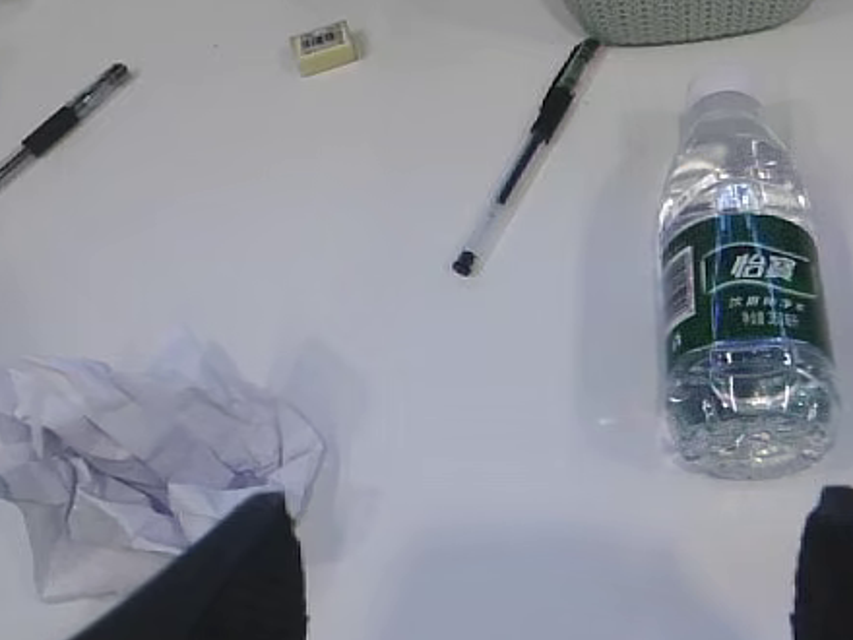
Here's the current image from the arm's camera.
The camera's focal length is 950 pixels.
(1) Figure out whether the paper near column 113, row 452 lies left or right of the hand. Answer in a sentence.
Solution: I'm going with left.
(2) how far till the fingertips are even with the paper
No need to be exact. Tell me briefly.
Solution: Still 18 cm.
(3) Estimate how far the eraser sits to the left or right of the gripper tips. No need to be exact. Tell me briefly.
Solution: 11 cm left, roughly.
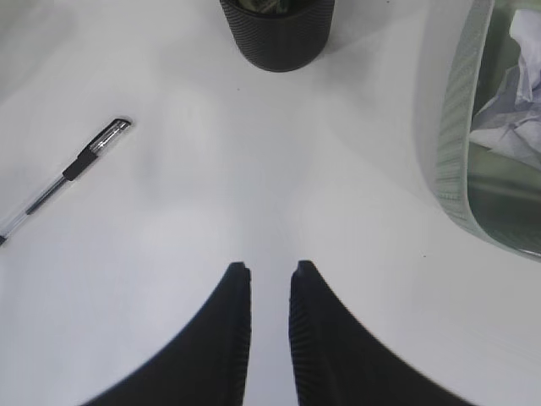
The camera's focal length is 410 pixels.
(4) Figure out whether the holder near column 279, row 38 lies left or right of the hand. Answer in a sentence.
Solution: I'm going with right.
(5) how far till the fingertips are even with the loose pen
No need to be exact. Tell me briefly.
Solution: Still 22 cm.
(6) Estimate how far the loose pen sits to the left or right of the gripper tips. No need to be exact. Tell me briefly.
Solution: 15 cm left, roughly.
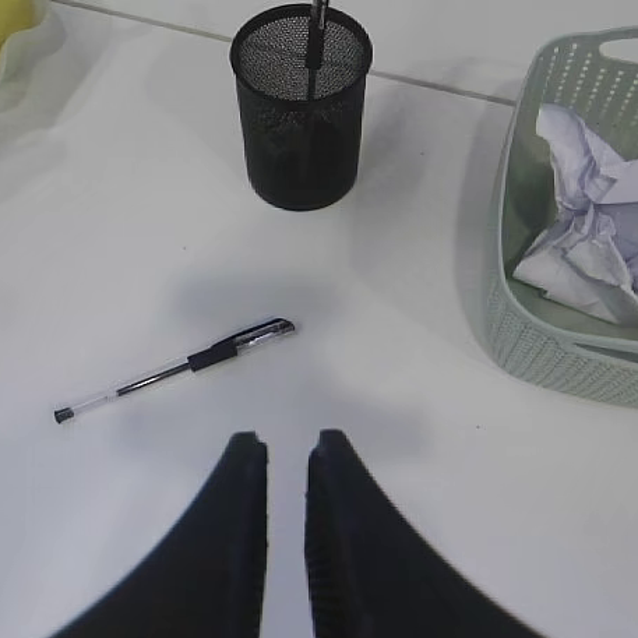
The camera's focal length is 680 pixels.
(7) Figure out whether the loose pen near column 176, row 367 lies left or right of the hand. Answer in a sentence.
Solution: I'm going with left.
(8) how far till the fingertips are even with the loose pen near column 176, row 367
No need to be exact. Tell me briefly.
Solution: Still 27 cm.
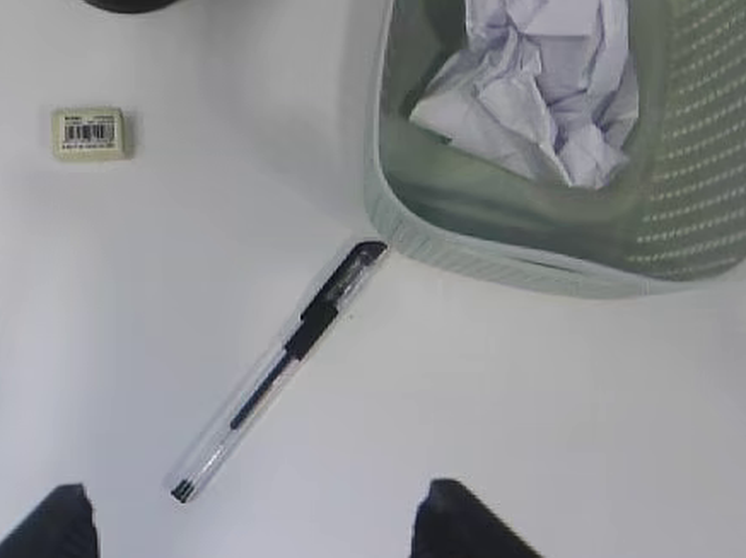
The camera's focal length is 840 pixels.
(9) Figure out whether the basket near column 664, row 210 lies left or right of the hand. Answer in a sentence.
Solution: I'm going with right.
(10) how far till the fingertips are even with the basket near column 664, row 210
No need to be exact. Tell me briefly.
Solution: Still 27 cm.
